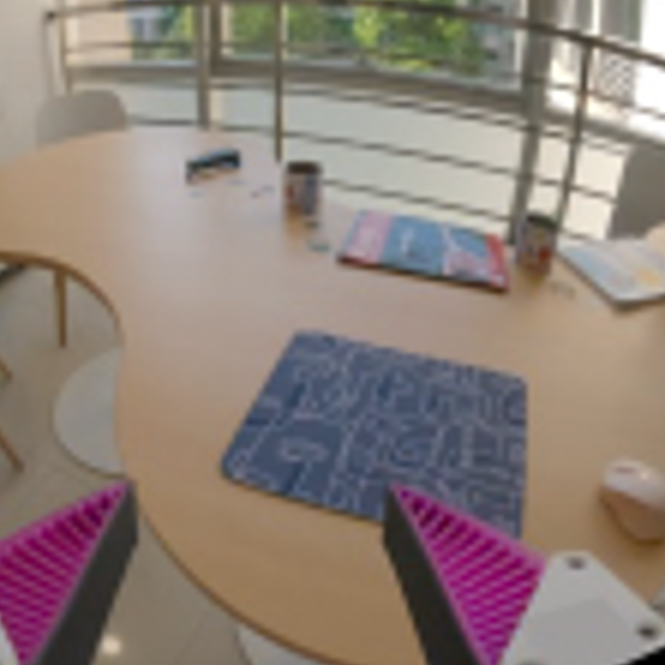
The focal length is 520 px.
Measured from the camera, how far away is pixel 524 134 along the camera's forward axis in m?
2.012

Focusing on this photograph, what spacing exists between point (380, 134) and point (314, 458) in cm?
201.1

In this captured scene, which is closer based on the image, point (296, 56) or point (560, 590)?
point (560, 590)

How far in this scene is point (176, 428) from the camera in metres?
0.538

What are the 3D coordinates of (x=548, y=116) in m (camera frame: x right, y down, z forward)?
(0.945, -0.884, 1.958)

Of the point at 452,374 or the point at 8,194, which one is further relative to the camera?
the point at 8,194

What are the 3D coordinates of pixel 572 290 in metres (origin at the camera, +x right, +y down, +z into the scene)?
(0.410, -0.064, 0.824)

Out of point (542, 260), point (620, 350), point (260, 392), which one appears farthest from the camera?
point (542, 260)

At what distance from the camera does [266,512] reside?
0.467m

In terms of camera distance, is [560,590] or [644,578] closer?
[560,590]

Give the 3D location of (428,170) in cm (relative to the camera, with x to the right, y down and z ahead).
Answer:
(44.5, -71.5, 225.5)

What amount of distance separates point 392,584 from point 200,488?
0.666 ft

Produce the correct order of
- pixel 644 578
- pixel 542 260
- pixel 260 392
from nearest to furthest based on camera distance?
pixel 644 578, pixel 260 392, pixel 542 260

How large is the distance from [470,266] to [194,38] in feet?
6.849

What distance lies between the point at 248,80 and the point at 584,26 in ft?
5.203

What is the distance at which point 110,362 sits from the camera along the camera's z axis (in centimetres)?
172.3

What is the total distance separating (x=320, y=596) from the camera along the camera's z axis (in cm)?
40.2

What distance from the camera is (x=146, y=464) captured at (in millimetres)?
495

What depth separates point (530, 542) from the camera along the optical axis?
45.1 centimetres

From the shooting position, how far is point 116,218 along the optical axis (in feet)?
3.075

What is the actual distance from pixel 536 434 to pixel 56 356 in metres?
1.708

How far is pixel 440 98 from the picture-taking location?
209.0 cm

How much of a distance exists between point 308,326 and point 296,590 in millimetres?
374
